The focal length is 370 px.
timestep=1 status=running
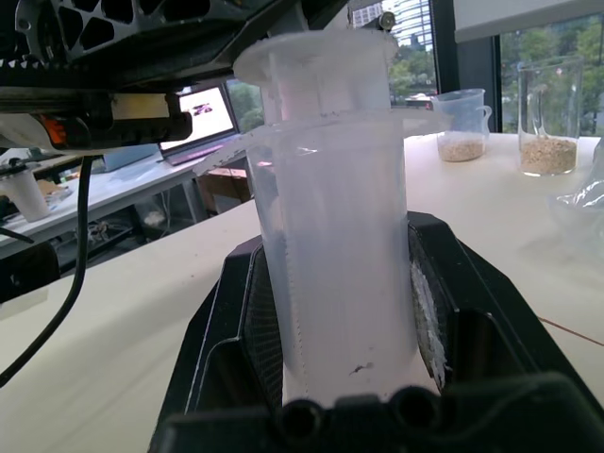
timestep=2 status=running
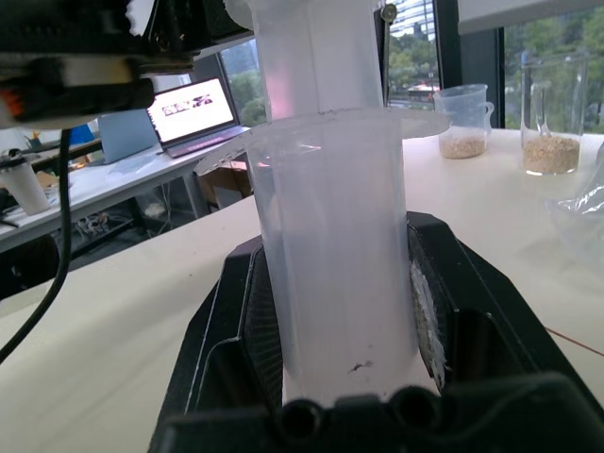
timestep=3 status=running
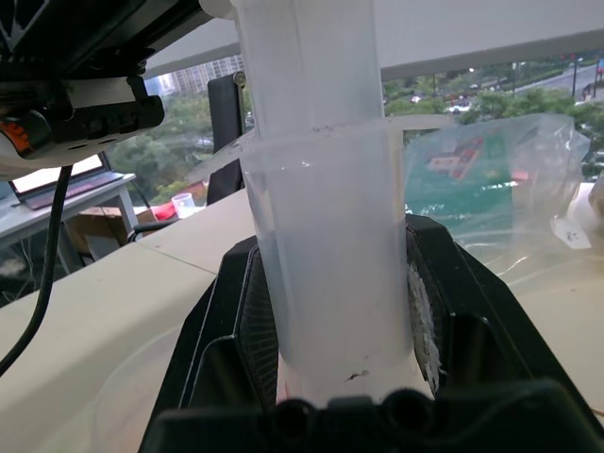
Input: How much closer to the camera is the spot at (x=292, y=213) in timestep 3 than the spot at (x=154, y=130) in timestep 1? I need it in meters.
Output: 0.036m
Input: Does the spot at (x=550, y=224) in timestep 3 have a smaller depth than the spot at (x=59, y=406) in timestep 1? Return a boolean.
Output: false
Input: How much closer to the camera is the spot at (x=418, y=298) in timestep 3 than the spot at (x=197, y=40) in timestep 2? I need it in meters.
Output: 0.055m
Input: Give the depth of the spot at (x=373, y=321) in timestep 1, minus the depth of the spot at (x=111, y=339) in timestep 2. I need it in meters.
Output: -0.223m
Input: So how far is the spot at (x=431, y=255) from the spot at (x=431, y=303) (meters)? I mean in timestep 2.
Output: 0.009m
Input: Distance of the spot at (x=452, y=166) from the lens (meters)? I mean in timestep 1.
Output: 0.527m
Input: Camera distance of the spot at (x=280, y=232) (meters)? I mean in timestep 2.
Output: 0.077m
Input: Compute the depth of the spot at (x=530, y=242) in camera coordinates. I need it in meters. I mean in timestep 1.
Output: 0.309m
